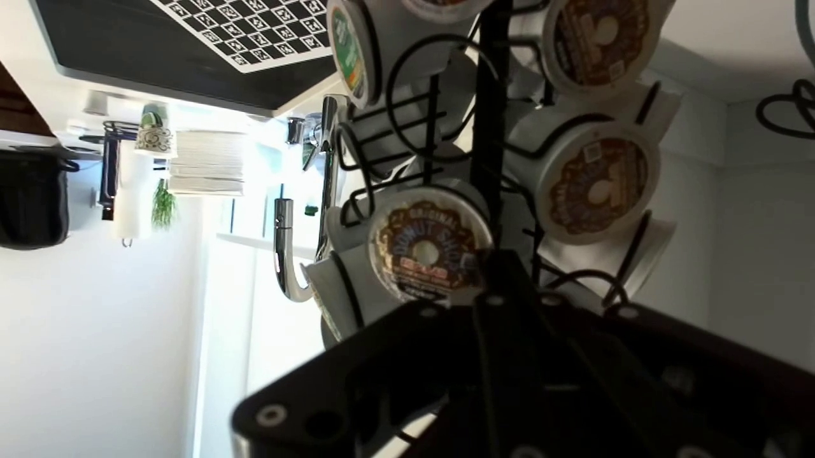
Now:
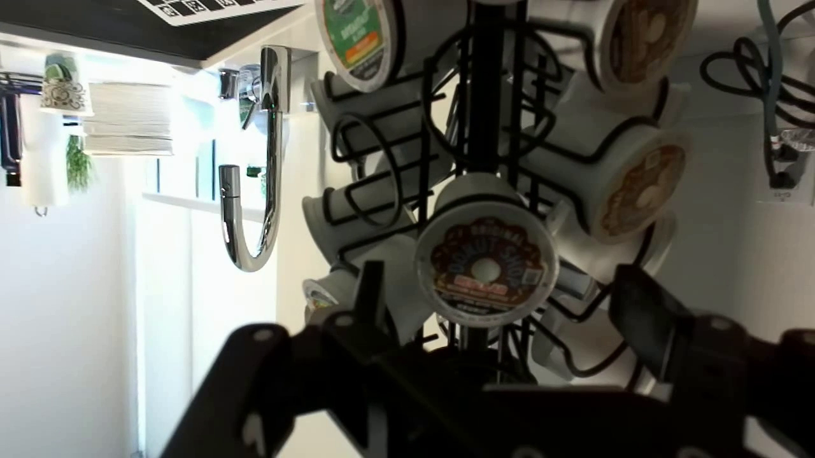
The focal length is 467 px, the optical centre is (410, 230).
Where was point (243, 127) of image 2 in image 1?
[304, 169]
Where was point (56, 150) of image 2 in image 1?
[145, 188]
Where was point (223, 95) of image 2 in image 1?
[289, 141]
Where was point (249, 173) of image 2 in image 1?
[307, 211]
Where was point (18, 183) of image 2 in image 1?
[111, 217]
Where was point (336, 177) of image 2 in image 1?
hidden
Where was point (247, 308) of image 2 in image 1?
[300, 346]
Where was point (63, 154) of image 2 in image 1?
[152, 194]
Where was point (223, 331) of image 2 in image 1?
[276, 367]
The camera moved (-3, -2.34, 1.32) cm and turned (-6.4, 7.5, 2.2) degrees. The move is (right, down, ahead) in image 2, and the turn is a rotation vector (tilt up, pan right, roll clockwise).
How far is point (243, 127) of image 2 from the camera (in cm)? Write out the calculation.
Match in image 1: (304, 169)
Lens distortion: small
Corrected for the turn = (304, 169) rotated by (6.4, -7.5, -2.2) degrees = (231, 117)
Parallax in x = 231 − 243 = -12 px
Pixels from centre = 231 − 410 = -179 px
Depth = (focal length × move right − pixels from centre × move ahead) ÷ parallax = (467 × (-3) − (-179) × 1.32) ÷ (-12) = (-1401 − (-236.28)) ÷ (-12) = -1164.72 ÷ (-12) = 97.1 cm
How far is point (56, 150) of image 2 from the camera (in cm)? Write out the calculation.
Match in image 1: (145, 188)
Lens distortion: small
Corrected for the turn = (145, 188) rotated by (6.4, -7.5, -2.2) degrees = (49, 141)
Parallax in y = 141 − 150 = -9 px, too small to triangulate
Estimated depth ≈ 125.7 cm
